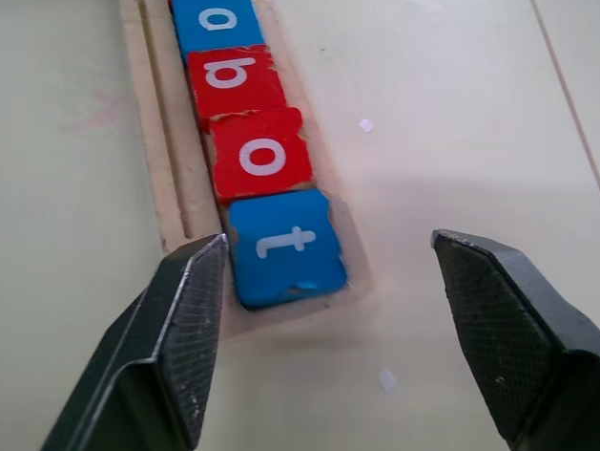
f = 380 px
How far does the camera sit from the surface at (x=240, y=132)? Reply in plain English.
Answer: Relative to the camera, the surface at (x=240, y=132) sits at a depth of 0.124 m.
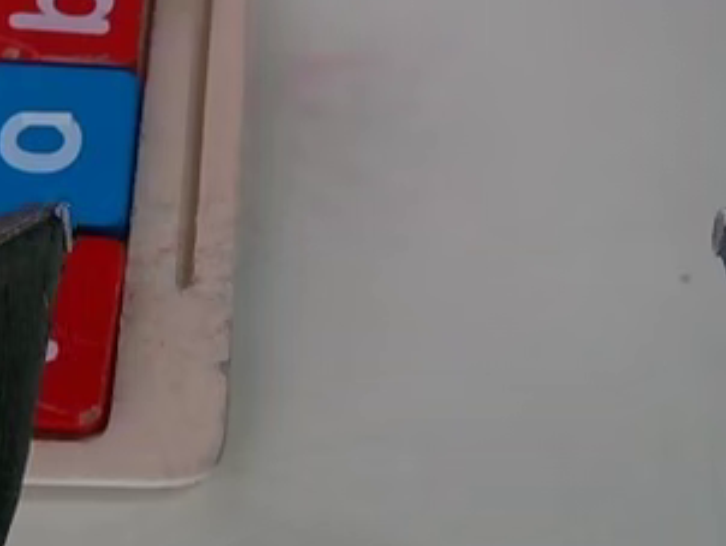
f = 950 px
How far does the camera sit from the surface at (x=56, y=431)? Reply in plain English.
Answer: Relative to the camera, the surface at (x=56, y=431) sits at a depth of 0.148 m.
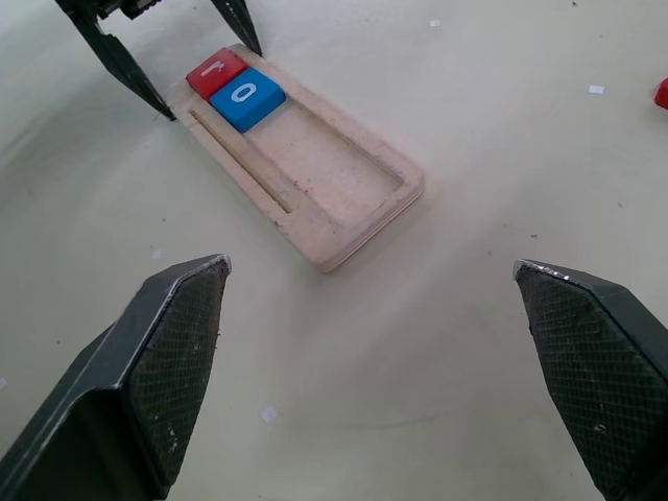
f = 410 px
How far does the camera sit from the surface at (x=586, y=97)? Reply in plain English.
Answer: Relative to the camera, the surface at (x=586, y=97) sits at a depth of 0.172 m.
